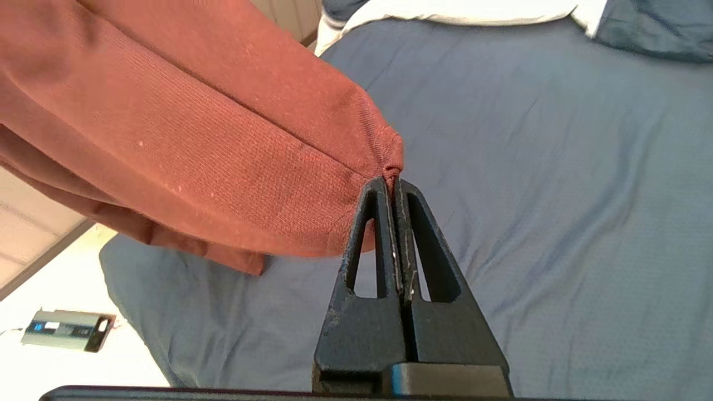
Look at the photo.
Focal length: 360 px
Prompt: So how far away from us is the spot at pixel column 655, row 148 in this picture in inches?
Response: 20.5 in.

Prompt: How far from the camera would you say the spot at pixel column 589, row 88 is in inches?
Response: 23.3 in.

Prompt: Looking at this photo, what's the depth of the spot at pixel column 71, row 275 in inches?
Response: 49.5 in.

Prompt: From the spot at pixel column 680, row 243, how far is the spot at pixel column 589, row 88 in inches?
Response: 11.1 in.

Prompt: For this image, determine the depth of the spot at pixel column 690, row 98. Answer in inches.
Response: 21.7 in.

